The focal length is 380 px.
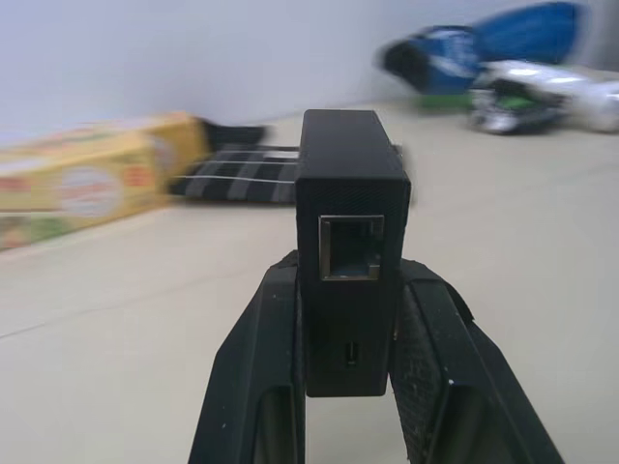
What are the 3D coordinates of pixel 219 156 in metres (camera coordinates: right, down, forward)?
(-0.092, -0.079, 0.390)

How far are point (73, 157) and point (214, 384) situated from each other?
0.310 metres

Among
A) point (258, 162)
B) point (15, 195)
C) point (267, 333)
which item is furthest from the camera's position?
point (258, 162)

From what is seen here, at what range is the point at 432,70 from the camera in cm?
44.7

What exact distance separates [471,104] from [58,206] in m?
0.448

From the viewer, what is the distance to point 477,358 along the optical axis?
0.061 m

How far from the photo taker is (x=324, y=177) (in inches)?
2.70

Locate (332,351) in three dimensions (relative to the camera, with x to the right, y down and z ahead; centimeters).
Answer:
(0.5, 2.5, 8.2)

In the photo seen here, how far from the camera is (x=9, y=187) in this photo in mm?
285

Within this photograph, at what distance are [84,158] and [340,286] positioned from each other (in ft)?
0.984

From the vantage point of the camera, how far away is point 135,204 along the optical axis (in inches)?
13.16

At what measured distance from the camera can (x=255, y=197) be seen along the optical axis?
321 mm

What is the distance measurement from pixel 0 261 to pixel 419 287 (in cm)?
34.2

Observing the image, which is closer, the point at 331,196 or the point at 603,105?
the point at 331,196

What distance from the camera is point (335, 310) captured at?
7.8 centimetres

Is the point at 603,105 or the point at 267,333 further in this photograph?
the point at 603,105

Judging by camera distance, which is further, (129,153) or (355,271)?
(129,153)

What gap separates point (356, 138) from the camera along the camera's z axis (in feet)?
0.290

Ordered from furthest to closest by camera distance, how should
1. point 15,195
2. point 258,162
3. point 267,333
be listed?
point 258,162 → point 15,195 → point 267,333

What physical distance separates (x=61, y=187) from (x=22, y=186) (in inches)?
0.99

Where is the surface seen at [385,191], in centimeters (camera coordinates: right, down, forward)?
(1.4, -0.7, 6.9)

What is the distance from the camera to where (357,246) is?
0.239ft

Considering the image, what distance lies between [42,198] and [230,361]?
0.311 metres
